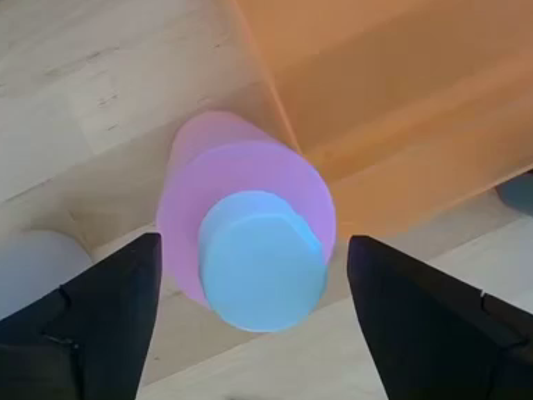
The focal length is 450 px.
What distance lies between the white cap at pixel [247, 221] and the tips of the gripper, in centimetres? 1.8 cm
